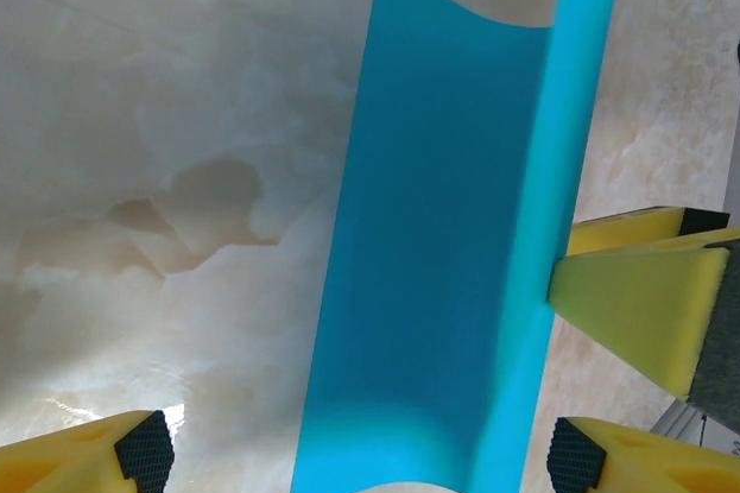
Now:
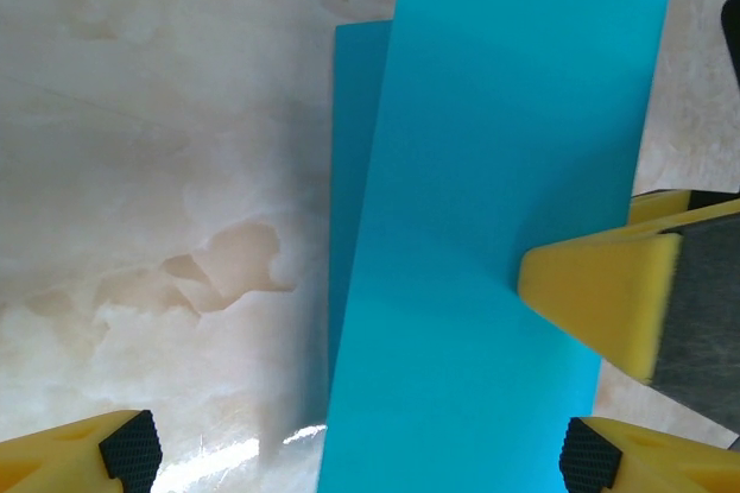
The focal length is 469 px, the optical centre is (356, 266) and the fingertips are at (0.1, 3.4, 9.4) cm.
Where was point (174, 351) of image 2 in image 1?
[131, 323]
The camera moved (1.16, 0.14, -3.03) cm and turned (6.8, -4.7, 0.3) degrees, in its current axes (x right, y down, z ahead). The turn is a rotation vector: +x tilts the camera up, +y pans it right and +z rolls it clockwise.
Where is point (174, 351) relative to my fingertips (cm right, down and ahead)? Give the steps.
In image 1: (131, 323)
Lens distortion: small
Corrected for the turn = (131, 323) rotated by (-6.8, 4.7, -0.3) degrees = (173, 379)
Parallax in y = 379 − 351 = 28 px
Pixels from centre = 379 − 266 = 113 px
Depth = (focal length × move down − pixels from centre × move ahead) / parallax = (469 × 0.14 − 113 × (-3.03)) / 28 = (65.66 − (-342.39)) / 28 = 408.05 / 28 = 14.6 cm
Right of the camera = (x − centre x) × depth / focal length = (174 − 356) × 14.6 / 469 = -5.7 cm
Down from the camera = (y − centre y) × depth / focal length = (351 − 266) × 14.6 / 469 = 2.6 cm
Offset = (right, down, depth) − fingertips = (-5.7, 2.6, 14.6) − (0.1, 3.4, 9.4) = (-5.8, -0.8, 5.2) cm
Would closing now pinch that exact spot? no
